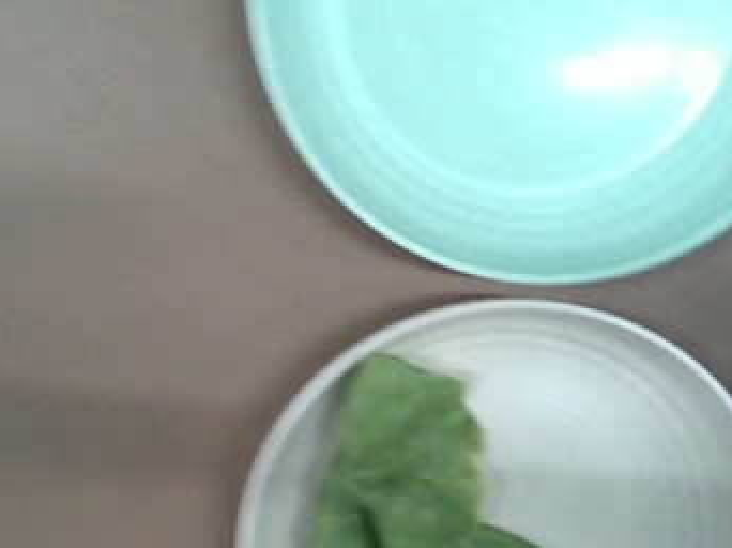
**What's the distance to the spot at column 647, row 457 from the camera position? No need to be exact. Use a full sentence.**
Seen from the camera, the spot at column 647, row 457 lies at a depth of 12 inches.

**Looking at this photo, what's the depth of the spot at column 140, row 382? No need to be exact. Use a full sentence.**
From the viewpoint of this photo, the spot at column 140, row 382 is 13 inches away.

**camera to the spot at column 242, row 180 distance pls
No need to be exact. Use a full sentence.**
The distance from the camera to the spot at column 242, row 180 comes out to 12 inches.

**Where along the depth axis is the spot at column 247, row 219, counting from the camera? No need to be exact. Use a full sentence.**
The z-distance from the camera to the spot at column 247, row 219 is 12 inches.

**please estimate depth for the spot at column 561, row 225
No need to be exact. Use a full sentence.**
The spot at column 561, row 225 appears at a camera distance of 12 inches.

